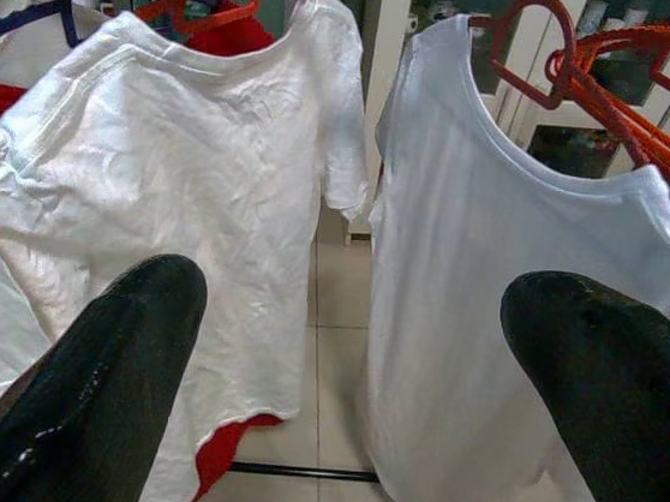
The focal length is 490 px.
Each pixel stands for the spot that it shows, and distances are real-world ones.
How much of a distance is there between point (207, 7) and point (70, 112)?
5.66 inches

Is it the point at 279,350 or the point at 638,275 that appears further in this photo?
the point at 279,350

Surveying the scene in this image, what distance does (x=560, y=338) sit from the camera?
0.085m

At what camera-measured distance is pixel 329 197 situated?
1.856 ft

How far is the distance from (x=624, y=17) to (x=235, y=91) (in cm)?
114.5

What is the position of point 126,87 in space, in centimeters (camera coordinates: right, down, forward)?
(-13.5, -10.6, 30.7)

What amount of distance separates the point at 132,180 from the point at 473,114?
269 mm

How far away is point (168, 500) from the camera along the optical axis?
0.576 metres

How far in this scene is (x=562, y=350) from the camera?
85mm

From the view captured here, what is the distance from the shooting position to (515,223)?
381 millimetres

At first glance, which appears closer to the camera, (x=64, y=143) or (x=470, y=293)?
(x=64, y=143)

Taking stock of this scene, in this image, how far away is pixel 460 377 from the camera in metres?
0.503

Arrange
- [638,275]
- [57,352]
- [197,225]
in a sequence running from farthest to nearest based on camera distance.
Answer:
[197,225]
[638,275]
[57,352]

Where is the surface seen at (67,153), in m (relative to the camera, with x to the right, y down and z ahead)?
(-0.164, -0.060, 0.290)

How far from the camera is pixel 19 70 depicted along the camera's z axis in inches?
14.86

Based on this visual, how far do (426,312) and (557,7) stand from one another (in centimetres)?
31.3

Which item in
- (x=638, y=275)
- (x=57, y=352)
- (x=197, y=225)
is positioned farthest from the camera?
(x=197, y=225)

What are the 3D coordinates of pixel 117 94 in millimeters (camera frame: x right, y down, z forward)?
(-139, -100, 302)

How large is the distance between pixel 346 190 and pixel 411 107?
12.7cm

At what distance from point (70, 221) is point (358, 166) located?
1.087 ft

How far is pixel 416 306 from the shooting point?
0.551 metres

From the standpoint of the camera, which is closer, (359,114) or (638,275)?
(638,275)

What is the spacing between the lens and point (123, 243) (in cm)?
34.5
